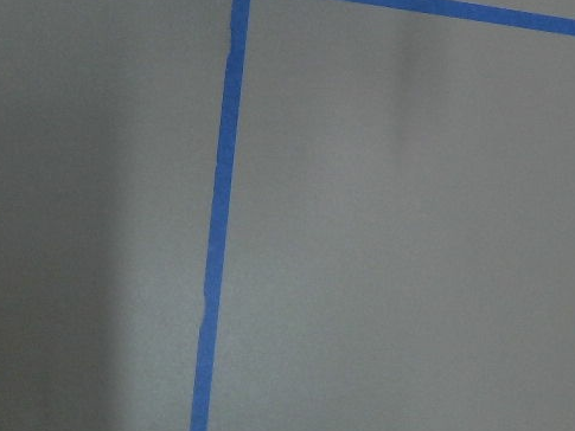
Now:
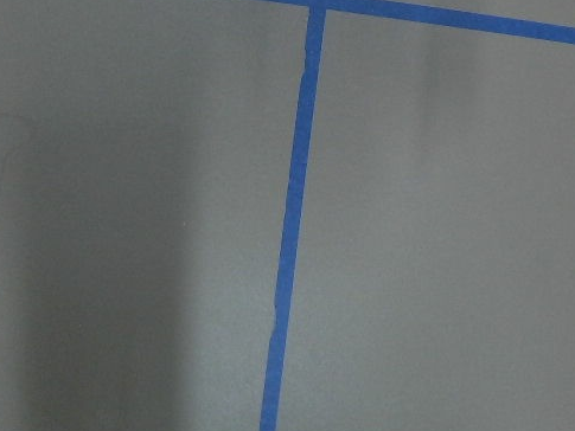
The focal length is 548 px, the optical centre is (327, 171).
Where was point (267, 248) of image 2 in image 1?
[194, 235]
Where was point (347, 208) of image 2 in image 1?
[278, 193]
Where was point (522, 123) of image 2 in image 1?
[453, 104]
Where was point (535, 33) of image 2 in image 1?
[465, 13]
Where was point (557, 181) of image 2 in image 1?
[488, 162]
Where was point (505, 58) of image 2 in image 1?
[436, 38]
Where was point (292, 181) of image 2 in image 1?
[219, 166]
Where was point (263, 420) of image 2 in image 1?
[195, 411]
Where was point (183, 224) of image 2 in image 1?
[104, 212]
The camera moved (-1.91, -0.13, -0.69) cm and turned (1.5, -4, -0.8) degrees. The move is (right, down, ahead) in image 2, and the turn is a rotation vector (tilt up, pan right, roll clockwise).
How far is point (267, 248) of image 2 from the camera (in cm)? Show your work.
Match in image 1: (194, 235)
Lens distortion: small
With the camera's turn undone = (194, 235) rotated by (-1.5, 4, 0.8) degrees = (233, 247)
Parallax in x = 233 - 267 = -34 px
Pixels from centre = 233 - 327 = -94 px
Depth = (focal length * move right - pixels from centre * move ahead) / parallax = (548 * (-1.91) - (-94) * (-0.69)) / (-34) = (-1046.68 - 64.86) / (-34) = -1111.54 / (-34) = 32.7 cm
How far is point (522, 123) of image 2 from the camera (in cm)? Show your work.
Match in image 1: (453, 104)
Lens distortion: small
With the camera's turn undone = (453, 104) rotated by (-1.5, 4, 0.8) degrees = (494, 119)
Parallax in x = 494 - 522 = -28 px
Pixels from centre = 494 - 327 = 167 px
Depth = (focal length * move right - pixels from centre * move ahead) / parallax = (548 * (-1.91) - 167 * (-0.69)) / (-28) = (-1046.68 - (-115.23)) / (-28) = -931.45 / (-28) = 33.3 cm
